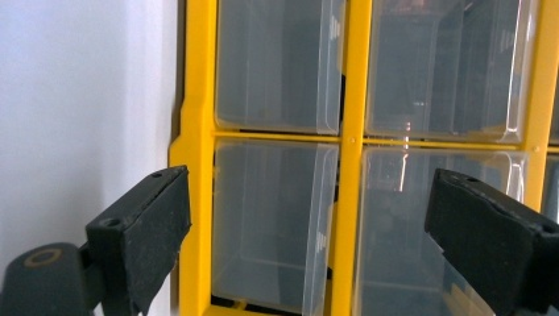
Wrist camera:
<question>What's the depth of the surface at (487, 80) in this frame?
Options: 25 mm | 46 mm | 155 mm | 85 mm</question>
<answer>155 mm</answer>
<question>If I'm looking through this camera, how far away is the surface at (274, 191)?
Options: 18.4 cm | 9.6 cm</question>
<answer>18.4 cm</answer>
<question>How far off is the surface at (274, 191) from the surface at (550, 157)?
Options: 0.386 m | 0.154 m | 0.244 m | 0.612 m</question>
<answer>0.154 m</answer>
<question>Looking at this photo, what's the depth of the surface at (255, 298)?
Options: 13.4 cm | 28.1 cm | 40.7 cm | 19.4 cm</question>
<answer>19.4 cm</answer>
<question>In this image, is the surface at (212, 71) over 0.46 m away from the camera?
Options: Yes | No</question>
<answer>No</answer>
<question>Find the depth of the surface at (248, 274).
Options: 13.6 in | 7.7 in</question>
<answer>7.7 in</answer>
